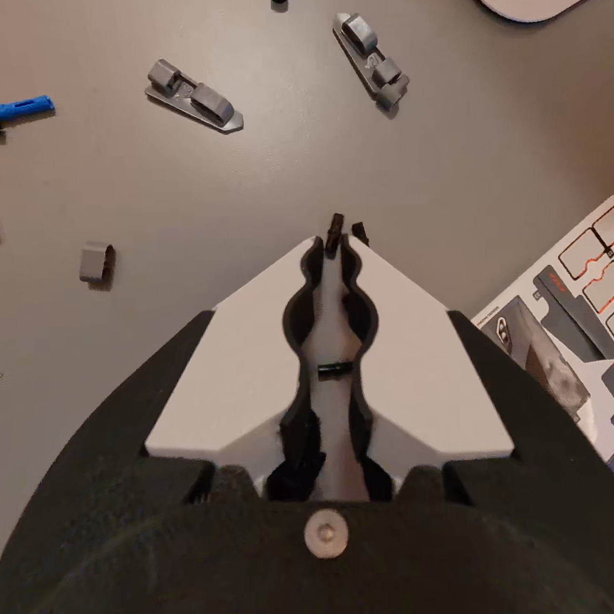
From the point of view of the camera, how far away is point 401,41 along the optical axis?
153 millimetres

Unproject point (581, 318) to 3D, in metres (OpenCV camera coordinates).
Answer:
(0.124, 0.005, 0.160)

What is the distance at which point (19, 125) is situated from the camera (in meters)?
0.146

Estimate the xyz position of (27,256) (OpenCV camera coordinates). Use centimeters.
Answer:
(-10.5, -2.0, 14.8)

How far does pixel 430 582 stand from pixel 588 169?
0.189 metres

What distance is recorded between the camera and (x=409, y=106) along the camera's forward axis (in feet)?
0.507

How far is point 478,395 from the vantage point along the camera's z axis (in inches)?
2.87

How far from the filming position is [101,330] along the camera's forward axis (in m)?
0.151

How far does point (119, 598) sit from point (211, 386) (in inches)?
1.34

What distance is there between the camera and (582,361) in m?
0.159

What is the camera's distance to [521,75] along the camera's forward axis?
157 mm

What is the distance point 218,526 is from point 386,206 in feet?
0.438

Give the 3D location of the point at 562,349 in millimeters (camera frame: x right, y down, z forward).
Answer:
(113, 18, 158)

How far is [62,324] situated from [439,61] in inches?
7.53

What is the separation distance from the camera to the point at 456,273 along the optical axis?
0.519 ft

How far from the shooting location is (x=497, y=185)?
158mm

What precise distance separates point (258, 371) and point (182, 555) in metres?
0.034
